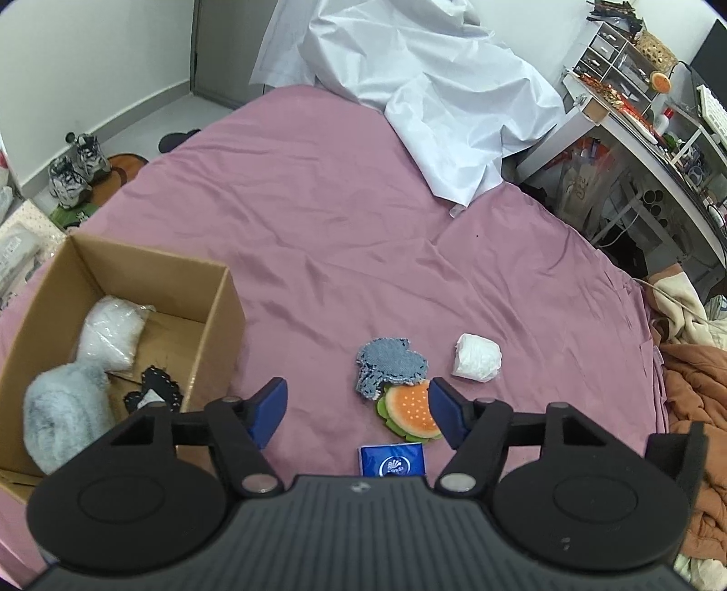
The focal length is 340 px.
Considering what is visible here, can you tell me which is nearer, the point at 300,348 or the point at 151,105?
the point at 300,348

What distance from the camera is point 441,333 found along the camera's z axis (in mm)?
331

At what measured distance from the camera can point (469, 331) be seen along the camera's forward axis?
341 millimetres

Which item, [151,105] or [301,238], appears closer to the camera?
[301,238]

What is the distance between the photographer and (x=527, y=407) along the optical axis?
0.994 ft

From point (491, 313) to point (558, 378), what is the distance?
0.378ft

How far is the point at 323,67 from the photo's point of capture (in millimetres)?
516

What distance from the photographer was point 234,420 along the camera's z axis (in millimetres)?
85

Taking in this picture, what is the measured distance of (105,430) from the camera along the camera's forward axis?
168mm

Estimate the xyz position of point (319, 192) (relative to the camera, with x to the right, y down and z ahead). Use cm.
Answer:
(-4.9, -13.6, 39.6)

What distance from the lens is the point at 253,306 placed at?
0.30 m

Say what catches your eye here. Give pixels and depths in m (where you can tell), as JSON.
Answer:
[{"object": "orange blanket", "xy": [695, 409]}, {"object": "cardboard box", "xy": [218, 309], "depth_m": 0.197}, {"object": "cluttered desk", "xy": [654, 137]}, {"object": "white sheet", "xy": [432, 100], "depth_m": 0.554}, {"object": "burger", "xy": [411, 412], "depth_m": 0.255}]

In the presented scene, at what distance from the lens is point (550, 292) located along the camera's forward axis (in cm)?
40.9

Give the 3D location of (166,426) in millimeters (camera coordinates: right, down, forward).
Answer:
(-52, 33, 76)

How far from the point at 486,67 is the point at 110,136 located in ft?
4.40

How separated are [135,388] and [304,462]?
0.508 ft

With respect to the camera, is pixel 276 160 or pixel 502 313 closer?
pixel 502 313

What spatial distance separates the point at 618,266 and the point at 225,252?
3.328ft
